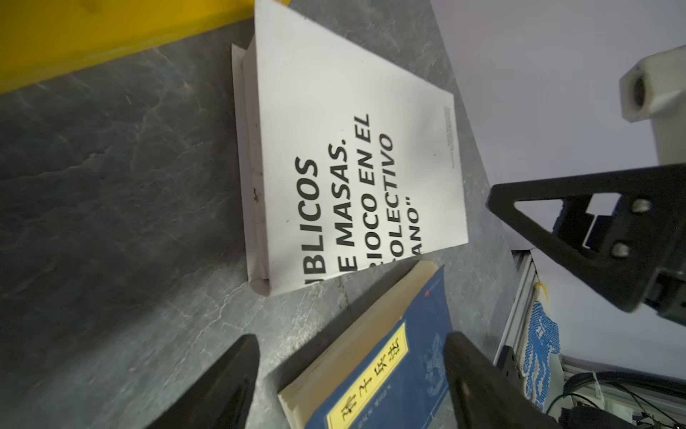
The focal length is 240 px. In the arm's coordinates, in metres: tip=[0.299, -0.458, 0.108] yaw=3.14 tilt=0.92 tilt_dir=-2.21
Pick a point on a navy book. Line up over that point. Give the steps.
Navy book: at (371, 371)
Where the gripper would land: (263, 318)
Offset right in the image: about 0.078 m
Offset up in the image: about -0.042 m
Image right, in the arm's axes = (cos(yaw), sin(yaw)) = (cos(3.14), sin(3.14)) = (-1.000, 0.002)
Image up, in the arm's axes = (-sin(yaw), cos(yaw)) = (-0.002, -1.000)
Move = offset right * image right + offset up * image up = 0.078 * (-1.000, 0.002) + (-0.042) * (-0.002, -1.000) = (-0.078, 0.042) m
Goal = tip + move = (0.299, -0.458) + (-0.078, 0.042) = (0.221, -0.416) m
Length of the move = sqrt((-0.078)^2 + 0.042^2) = 0.089 m
Lined up to begin with (within 0.02 m)? 0.089 >= 0.02, so no
